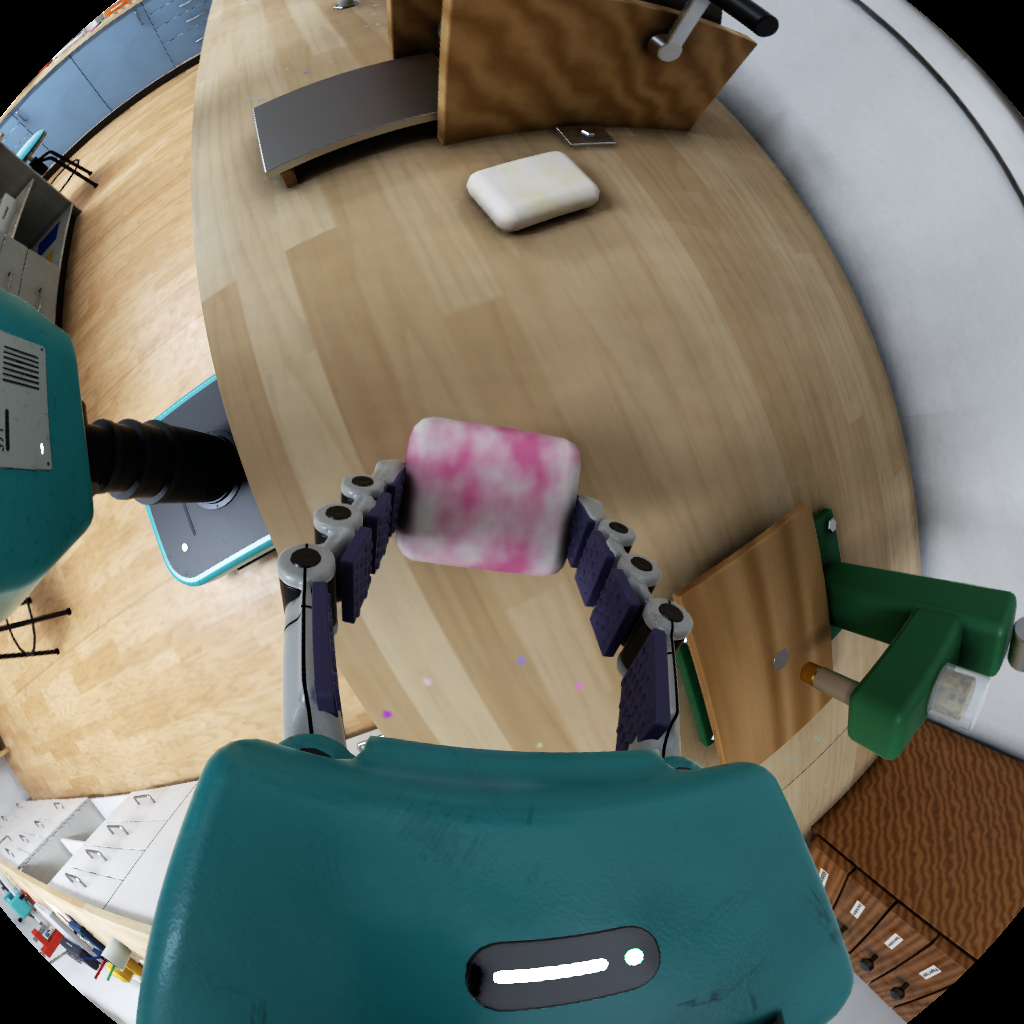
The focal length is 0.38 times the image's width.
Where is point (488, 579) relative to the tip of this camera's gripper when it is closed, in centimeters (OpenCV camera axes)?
(-0.5, 3.8, 8.5)

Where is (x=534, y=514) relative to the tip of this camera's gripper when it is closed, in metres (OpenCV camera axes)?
(0.018, -0.002, 0.002)

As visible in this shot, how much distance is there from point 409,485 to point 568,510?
0.208 ft

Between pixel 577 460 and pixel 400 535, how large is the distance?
0.252ft

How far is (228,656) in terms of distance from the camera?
3.221ft

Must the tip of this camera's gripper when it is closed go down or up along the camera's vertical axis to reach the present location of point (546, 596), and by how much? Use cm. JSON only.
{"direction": "down", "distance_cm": 5.0}

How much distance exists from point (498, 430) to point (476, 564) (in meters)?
0.05

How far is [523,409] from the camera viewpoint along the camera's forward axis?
0.23 metres

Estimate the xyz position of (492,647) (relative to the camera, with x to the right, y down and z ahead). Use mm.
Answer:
(-12, 86, 237)

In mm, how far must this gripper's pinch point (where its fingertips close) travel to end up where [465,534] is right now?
10

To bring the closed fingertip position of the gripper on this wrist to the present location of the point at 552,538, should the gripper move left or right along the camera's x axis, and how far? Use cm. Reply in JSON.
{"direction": "right", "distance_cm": 2.5}

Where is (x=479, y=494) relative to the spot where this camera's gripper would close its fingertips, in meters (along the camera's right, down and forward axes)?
(-0.003, -0.010, -0.001)

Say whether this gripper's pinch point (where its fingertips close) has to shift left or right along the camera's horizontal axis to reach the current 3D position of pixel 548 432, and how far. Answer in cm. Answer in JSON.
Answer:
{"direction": "right", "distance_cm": 3.2}

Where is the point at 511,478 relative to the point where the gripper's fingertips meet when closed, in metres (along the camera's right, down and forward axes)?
(0.009, -0.016, 0.001)

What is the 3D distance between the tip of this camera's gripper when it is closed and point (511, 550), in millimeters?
15

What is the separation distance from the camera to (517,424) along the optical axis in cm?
23.4

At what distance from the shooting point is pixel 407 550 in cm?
14.8

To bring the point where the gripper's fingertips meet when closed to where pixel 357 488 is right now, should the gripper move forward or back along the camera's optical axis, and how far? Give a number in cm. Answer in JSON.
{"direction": "back", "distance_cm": 2.8}

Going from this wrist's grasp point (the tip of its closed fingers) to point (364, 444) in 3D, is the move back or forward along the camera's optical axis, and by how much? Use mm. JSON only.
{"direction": "forward", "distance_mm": 71}

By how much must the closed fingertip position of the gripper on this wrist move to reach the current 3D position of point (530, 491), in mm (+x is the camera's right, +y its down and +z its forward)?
(16, -11, 2)
